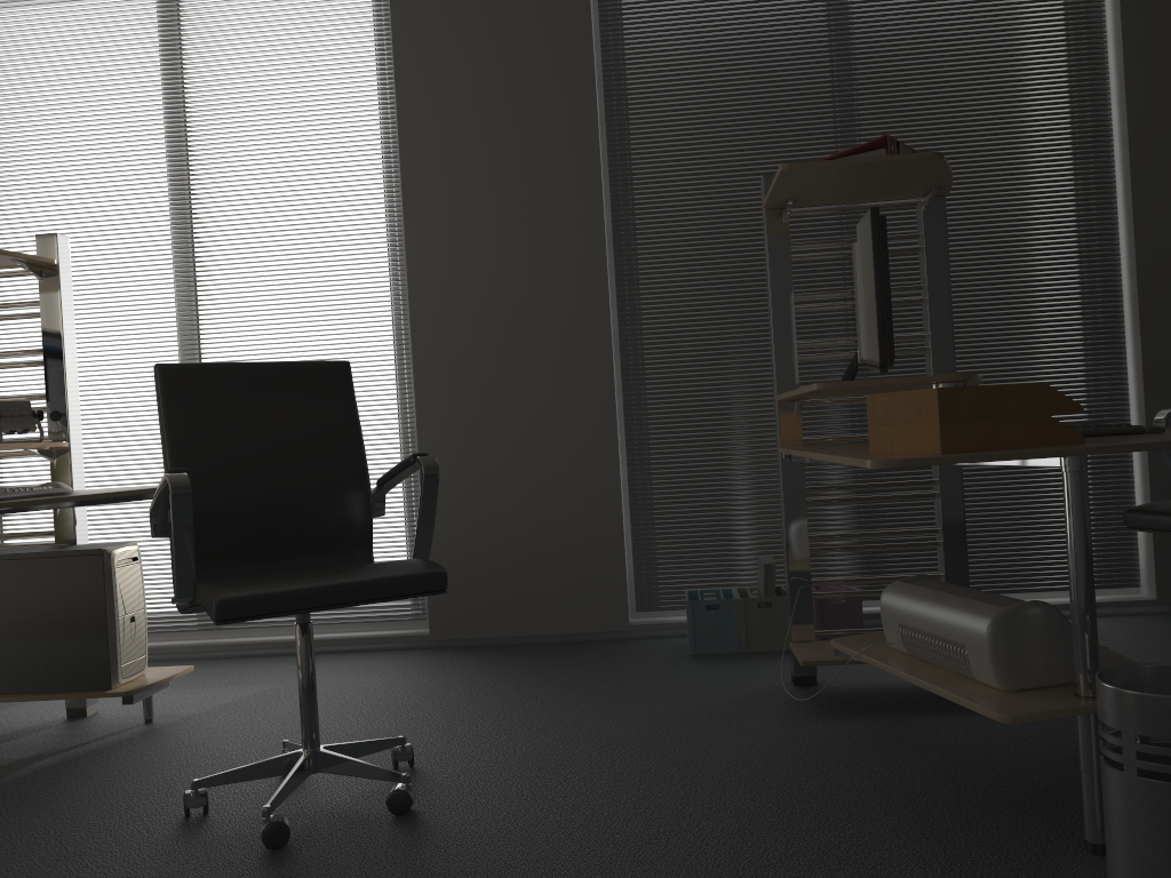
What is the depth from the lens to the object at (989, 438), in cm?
191.5
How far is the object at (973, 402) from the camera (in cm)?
191.5
